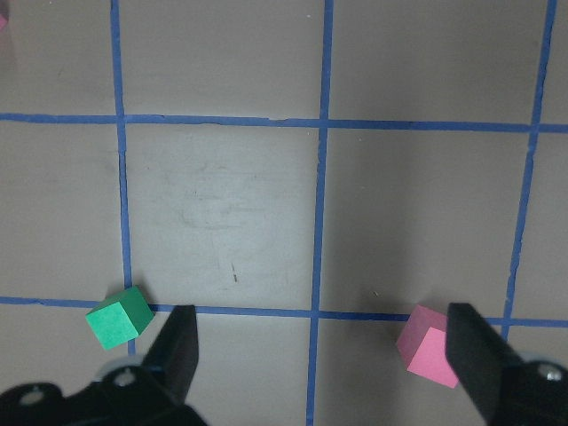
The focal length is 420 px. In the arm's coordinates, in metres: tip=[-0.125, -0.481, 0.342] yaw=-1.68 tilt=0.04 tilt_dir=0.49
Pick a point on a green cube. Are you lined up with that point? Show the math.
Green cube: pixel (121, 317)
Where the gripper would land: (313, 192)
Error right in the image ≈ -0.227 m
Error up in the image ≈ -0.140 m
Image right, in the arm's axes = (cos(yaw), sin(yaw)) = (cos(-1.68), sin(-1.68)) = (-0.109, -0.994)
Image up, in the arm's axes = (-sin(yaw), cos(yaw)) = (0.994, -0.109)
Move = error right × image right + error up × image up = -0.227 × (-0.109, -0.994) + (-0.140) × (0.994, -0.109) = (-0.114, 0.241) m
New position = tip + move = (-0.125, -0.481) + (-0.114, 0.241) = (-0.239, -0.240) m
Length of the move = √((-0.114)² + 0.241²) = 0.267 m
Lined up (within 0.02 m)? 0.267 ≥ 0.02, so no
